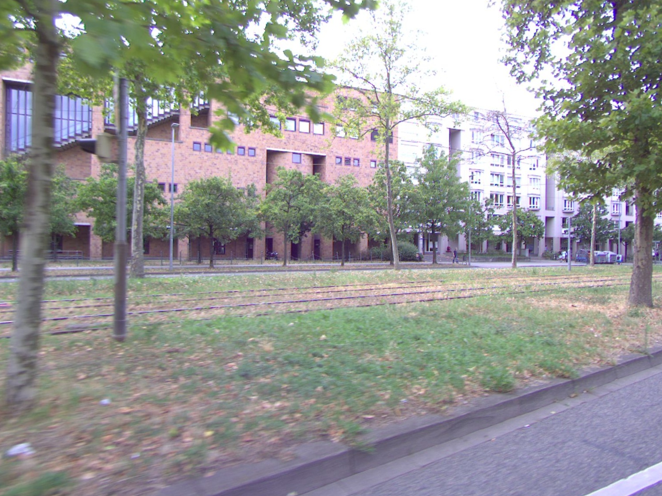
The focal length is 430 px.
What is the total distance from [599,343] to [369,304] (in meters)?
4.22

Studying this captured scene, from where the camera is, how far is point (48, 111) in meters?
3.06

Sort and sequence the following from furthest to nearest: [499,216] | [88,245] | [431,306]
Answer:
1. [499,216]
2. [88,245]
3. [431,306]

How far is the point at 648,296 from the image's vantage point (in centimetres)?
1143

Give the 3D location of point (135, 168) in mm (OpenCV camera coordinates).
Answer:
(-7002, -2731, 15107)

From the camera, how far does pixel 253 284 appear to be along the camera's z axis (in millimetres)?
13997

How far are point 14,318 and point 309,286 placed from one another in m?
8.45

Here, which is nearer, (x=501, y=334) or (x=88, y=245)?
(x=501, y=334)

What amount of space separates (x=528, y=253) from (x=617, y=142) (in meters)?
59.2

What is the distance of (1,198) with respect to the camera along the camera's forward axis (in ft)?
71.0

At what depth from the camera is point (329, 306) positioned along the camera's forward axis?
912 centimetres

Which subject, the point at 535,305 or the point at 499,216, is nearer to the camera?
the point at 535,305

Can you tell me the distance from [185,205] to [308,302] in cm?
1850

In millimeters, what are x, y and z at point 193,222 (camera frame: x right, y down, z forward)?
(-8643, -1548, 26753)

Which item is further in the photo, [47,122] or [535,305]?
[535,305]

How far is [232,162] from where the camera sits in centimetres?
4699

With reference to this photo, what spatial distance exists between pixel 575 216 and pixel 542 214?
6.87 m

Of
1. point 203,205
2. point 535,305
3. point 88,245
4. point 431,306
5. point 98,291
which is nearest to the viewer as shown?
point 431,306

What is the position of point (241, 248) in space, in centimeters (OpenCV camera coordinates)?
(-1071, 8, 5082)

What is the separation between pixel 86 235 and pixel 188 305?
41.6 metres

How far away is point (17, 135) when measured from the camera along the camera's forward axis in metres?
2.89

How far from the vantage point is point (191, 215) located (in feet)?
89.0

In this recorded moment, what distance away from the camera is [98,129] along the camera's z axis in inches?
213
